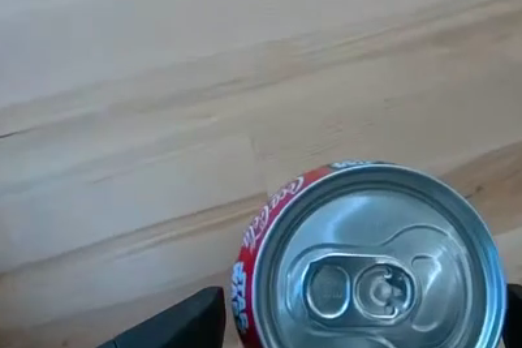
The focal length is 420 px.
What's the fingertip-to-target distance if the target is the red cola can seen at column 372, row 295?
15 mm.
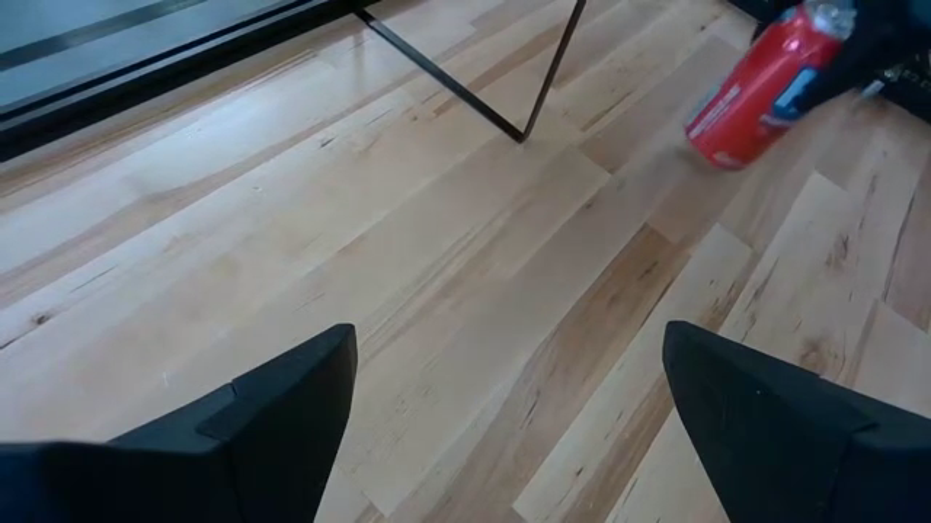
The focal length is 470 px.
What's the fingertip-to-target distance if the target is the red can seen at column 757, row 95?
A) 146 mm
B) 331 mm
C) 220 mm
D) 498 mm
B) 331 mm
